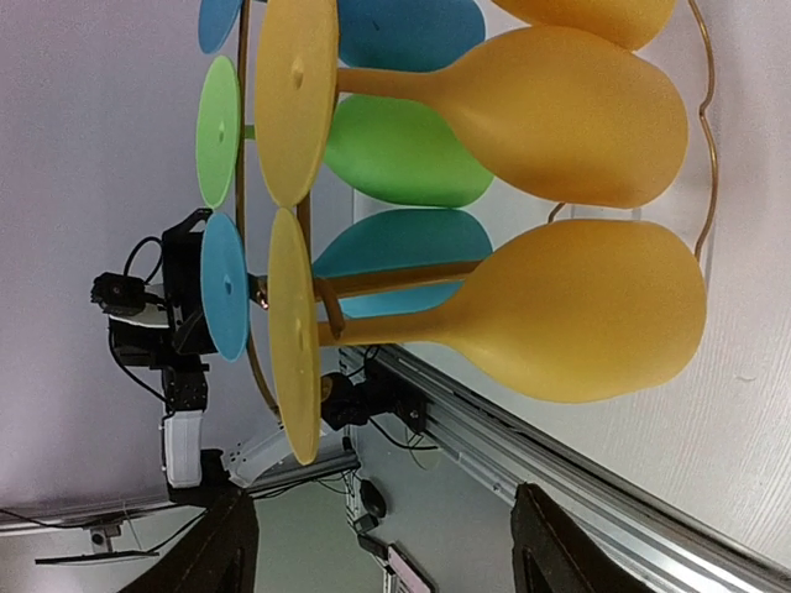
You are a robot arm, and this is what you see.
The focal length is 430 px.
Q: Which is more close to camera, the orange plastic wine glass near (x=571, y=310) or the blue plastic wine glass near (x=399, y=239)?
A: the orange plastic wine glass
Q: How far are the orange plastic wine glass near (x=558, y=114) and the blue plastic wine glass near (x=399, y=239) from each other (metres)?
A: 0.132 meters
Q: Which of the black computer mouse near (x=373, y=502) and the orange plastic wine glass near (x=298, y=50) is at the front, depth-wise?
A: the orange plastic wine glass
